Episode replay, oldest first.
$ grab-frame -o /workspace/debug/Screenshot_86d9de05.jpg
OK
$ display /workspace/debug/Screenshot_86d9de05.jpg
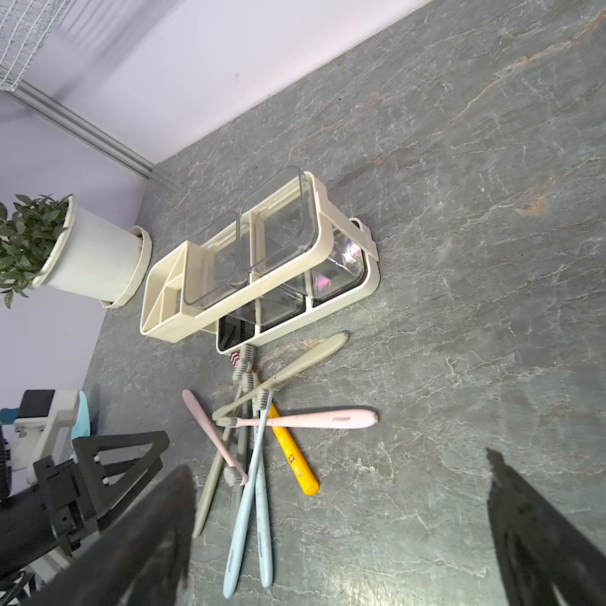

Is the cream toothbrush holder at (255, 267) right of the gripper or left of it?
left
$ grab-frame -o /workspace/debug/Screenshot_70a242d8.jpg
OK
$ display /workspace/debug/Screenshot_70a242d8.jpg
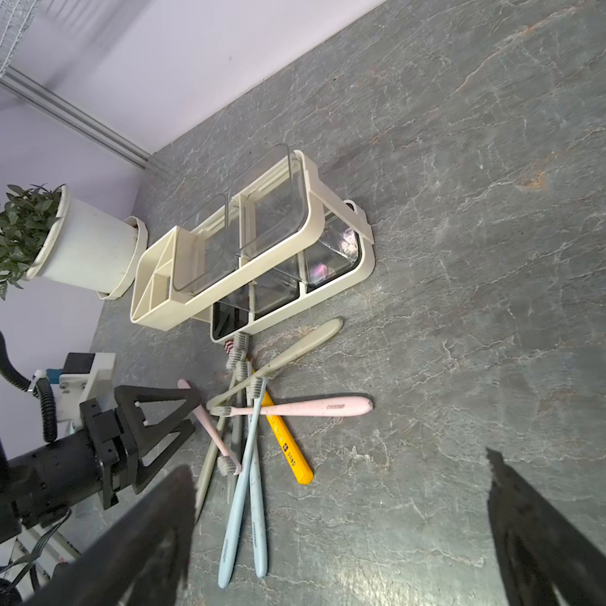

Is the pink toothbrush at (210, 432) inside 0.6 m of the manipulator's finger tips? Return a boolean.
True
